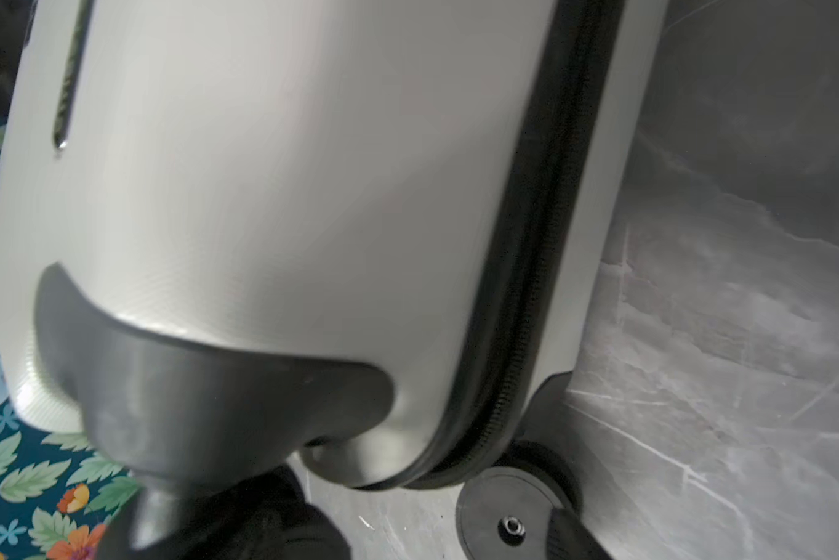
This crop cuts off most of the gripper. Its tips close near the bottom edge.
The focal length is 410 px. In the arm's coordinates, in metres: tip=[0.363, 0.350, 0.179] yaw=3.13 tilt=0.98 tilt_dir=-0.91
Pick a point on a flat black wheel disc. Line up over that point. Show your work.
Flat black wheel disc: pixel (501, 533)
Going straight down, the gripper lands at: (621, 460)
Gap right in the picture ≈ -0.050 m
Gap up in the picture ≈ -0.034 m
Picture right, in the arm's axes = (cos(yaw), sin(yaw)) = (cos(3.13), sin(3.13)) = (-1.000, 0.012)
Picture up, in the arm's axes = (-sin(yaw), cos(yaw)) = (-0.012, -1.000)
Move = gap right × picture right + gap up × picture up = -0.050 × (-1.000, 0.012) + (-0.034) × (-0.012, -1.000) = (0.050, 0.033) m
Target = tip + move = (0.363, 0.350) + (0.050, 0.033) = (0.413, 0.383) m
Length of the move = √(0.050² + 0.033²) = 0.060 m
Already lined up (within 0.02 m)? 0.060 ≥ 0.02, so no
